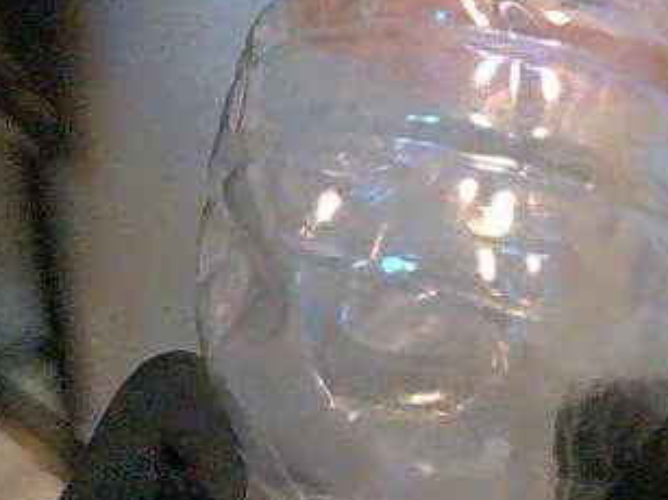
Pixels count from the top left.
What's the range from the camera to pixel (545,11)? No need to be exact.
Around 0.07 m.
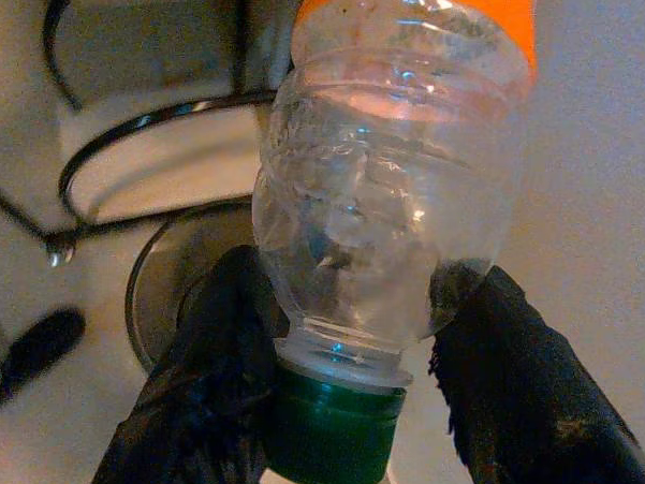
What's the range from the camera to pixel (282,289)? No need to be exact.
Around 0.08 m.
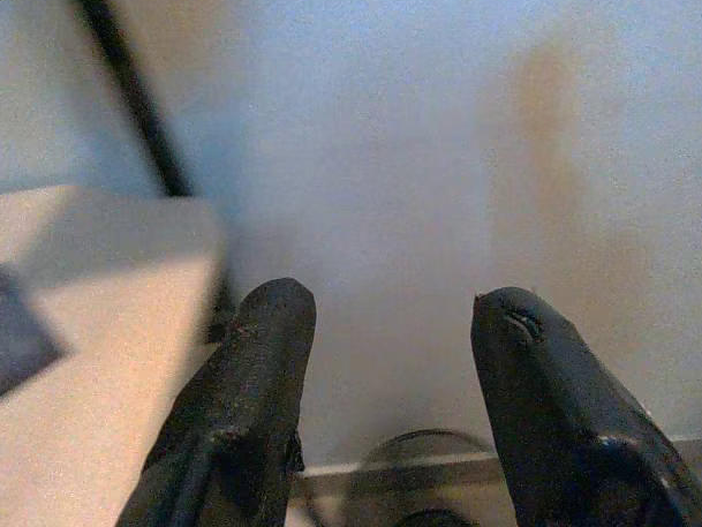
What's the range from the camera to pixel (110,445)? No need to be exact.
Around 0.22 m.
